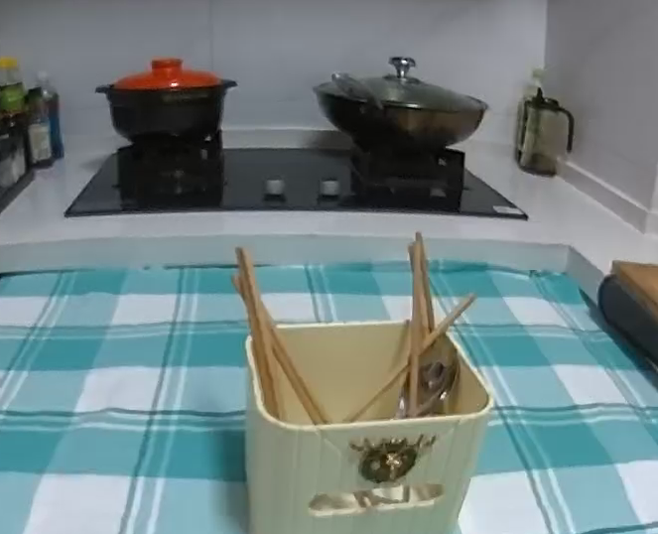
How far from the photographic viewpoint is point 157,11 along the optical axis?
1225 millimetres

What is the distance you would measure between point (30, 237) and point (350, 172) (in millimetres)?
605

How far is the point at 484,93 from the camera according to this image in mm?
1398

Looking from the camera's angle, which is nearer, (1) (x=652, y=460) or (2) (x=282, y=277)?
(1) (x=652, y=460)

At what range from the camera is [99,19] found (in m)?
1.208

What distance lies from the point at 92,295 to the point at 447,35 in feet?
3.291

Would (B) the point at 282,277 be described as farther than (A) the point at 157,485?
Yes

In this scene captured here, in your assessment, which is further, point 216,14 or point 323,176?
point 216,14

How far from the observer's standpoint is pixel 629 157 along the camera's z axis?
1.078 metres

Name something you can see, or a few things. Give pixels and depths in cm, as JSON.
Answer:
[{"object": "black hob", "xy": [294, 184], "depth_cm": 107.8}, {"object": "orange-lidded pot", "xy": [168, 97], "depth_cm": 97.6}, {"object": "metal spoon", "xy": [429, 384], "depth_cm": 46.5}, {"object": "cream utensil holder", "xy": [368, 467], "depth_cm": 37.7}, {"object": "lidded wok", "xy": [403, 105], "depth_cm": 98.5}]

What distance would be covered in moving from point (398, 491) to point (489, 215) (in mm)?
680

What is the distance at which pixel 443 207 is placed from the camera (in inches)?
39.45

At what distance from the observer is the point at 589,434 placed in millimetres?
568

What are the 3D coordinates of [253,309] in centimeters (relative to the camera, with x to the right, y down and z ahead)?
(-5.6, 3.1, 45.5)

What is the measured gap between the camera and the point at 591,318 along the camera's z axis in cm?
81.8

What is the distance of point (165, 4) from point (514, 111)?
83.3 cm

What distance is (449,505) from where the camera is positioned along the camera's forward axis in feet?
1.358

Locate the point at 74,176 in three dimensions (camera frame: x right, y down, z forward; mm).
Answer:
(-483, -190, 1116)
